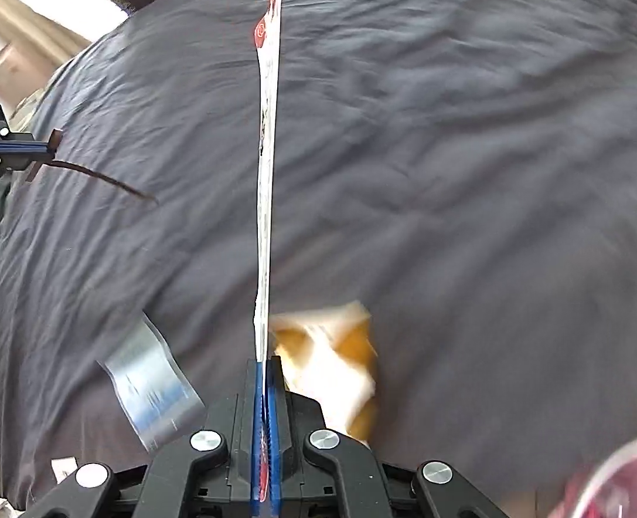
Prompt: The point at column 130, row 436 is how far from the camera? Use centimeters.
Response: About 36.1 centimeters

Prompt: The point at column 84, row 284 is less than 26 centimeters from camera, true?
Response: No

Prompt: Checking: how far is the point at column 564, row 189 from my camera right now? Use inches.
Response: About 12.3 inches

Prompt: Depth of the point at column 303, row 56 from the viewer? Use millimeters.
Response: About 476 millimeters

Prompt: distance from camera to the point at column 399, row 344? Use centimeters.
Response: About 32.2 centimeters

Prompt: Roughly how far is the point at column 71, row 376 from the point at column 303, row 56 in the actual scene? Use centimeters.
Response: About 57.9 centimeters

